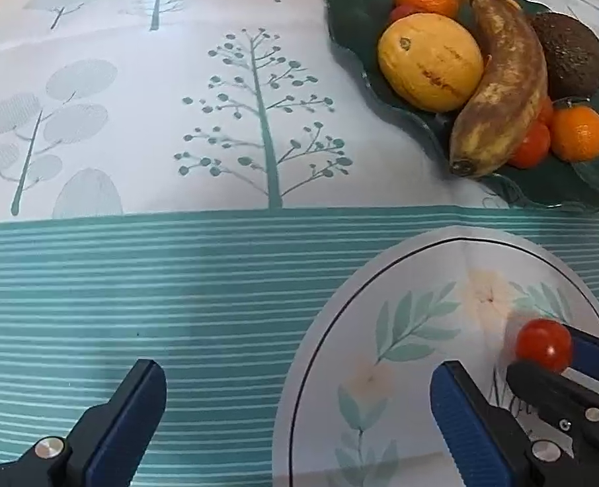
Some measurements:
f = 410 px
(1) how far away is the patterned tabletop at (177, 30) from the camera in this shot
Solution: The camera is 0.221 meters from the patterned tabletop at (177, 30).
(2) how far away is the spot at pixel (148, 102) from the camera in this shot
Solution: The camera is 0.195 meters from the spot at pixel (148, 102).
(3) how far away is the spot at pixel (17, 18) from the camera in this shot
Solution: The camera is 0.218 meters from the spot at pixel (17, 18).
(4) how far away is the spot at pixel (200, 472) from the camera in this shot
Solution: The camera is 0.132 meters from the spot at pixel (200, 472).
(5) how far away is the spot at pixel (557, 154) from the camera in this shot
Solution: The camera is 0.209 meters from the spot at pixel (557, 154).
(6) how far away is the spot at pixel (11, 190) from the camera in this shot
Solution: The camera is 0.165 meters from the spot at pixel (11, 190).
